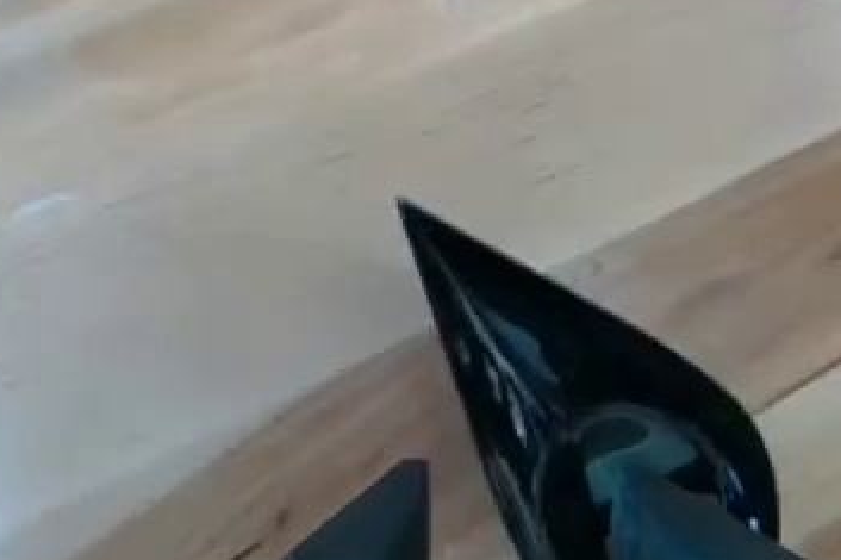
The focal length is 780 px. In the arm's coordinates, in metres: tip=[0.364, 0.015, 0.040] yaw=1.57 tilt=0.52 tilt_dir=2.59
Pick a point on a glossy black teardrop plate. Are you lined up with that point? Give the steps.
Glossy black teardrop plate: at (584, 396)
Spot straight below the gripper: (527, 502)
Gap right in the picture ≈ 0.009 m
Gap up in the picture ≈ 0.016 m
Picture right, in the arm's axes = (cos(yaw), sin(yaw)) = (cos(1.57), sin(1.57)) = (0.001, 1.000)
Picture up, in the arm's axes = (-sin(yaw), cos(yaw)) = (-1.000, 0.001)
Move = gap right * picture right + gap up * picture up = 0.009 * (0.001, 1.000) + 0.016 * (-1.000, 0.001) = (-0.016, 0.009) m
New position = tip + move = (0.364, 0.015) + (-0.016, 0.009) = (0.348, 0.024) m
Distance to move = sqrt((-0.016)^2 + 0.009^2) = 0.018 m
Lined up (within 0.02 m)? 0.018 < 0.02, so yes
